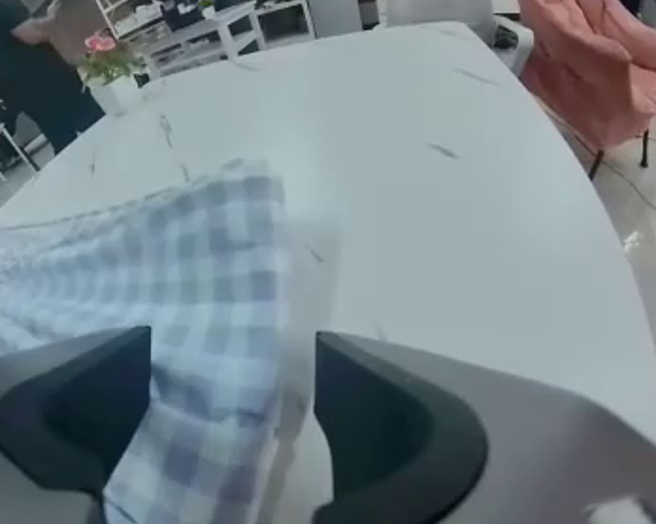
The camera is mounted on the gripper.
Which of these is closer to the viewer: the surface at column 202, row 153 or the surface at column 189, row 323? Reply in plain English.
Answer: Of the surface at column 189, row 323 and the surface at column 202, row 153, the one nearer the lens is the surface at column 189, row 323.
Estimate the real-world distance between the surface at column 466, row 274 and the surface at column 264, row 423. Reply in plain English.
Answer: The real-world distance between the surface at column 466, row 274 and the surface at column 264, row 423 is approximately 10.8 centimetres.
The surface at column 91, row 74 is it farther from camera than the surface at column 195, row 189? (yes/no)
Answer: yes
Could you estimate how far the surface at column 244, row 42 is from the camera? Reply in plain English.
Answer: The z-distance from the camera to the surface at column 244, row 42 is 147.5 centimetres.
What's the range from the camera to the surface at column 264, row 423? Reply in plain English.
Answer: The camera's distance to the surface at column 264, row 423 comes out to 10.2 centimetres.
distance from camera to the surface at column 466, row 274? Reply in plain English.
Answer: The distance between the lens and the surface at column 466, row 274 is 14.0 centimetres.
